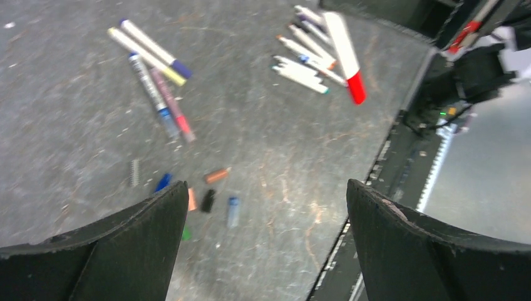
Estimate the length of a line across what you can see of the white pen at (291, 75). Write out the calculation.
True size ≈ 10.5 cm
Edge pixels: (272, 67), (327, 91)
Apparent size = √((327 - 272)² + (91 - 67)²) = 60 px
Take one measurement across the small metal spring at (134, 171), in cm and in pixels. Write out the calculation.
True size ≈ 3.6 cm
Edge pixels: (134, 159), (134, 186)
Apparent size = 186 - 159 = 27 px
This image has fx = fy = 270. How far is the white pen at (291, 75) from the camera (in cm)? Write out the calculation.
Depth = focal length × true size / apparent size = 270 × 10.5 / 60 = 47.2 cm
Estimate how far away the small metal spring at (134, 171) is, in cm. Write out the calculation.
Depth = focal length × true size / apparent size = 270 × 3.6 / 27 = 36.0 cm
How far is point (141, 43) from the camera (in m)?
0.396
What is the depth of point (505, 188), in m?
0.580
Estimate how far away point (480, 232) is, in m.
0.538
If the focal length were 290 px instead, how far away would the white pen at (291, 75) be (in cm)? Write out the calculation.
Depth = focal length × true size / apparent size = 290 × 10.5 / 60 = 50.8 cm
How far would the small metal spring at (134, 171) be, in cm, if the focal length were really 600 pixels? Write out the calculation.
Depth = focal length × true size / apparent size = 600 × 3.6 / 27 = 80.0 cm
